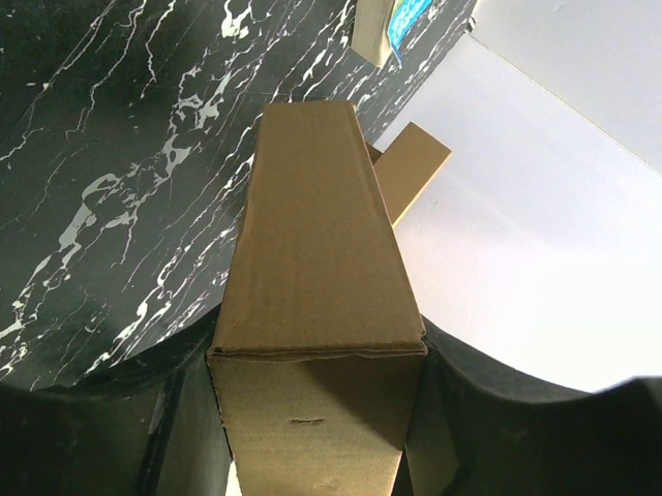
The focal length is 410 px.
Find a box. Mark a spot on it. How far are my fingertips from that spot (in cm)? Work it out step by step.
Where the fingertips would meet: at (318, 302), depth ≈ 14.9 cm
Box: at (316, 353), depth ≈ 9.1 cm
Forward = object depth - fingertip depth = 9.1 - 14.9 = -5.8 cm
Right of the fingertips ≈ 0.0 cm
Down from the fingertips ≈ 0.4 cm
Distance = sqrt(forward^2 + right^2 + down^2) = sqrt((-5.8)^2 + 0.0^2 + 0.4^2) = 5.8 cm
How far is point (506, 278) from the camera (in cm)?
75.3
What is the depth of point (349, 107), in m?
0.204
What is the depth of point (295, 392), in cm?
9.8
